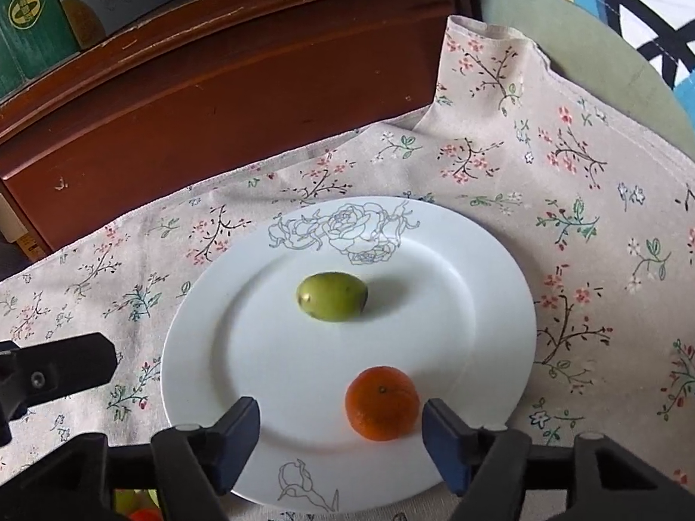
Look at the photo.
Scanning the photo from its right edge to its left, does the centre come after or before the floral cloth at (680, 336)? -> after
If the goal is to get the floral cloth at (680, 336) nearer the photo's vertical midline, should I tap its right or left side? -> right
